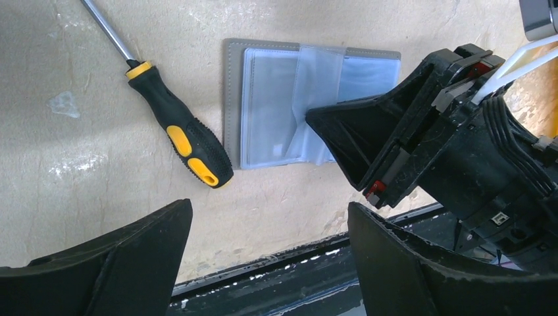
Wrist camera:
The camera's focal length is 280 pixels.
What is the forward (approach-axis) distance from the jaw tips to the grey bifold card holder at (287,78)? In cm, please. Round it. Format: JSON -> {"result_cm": 12}
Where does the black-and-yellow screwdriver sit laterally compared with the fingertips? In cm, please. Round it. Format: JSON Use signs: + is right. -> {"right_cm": -5}
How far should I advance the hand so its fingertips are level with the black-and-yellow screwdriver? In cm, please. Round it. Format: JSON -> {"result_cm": 6}
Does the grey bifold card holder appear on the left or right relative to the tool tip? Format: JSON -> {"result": "right"}
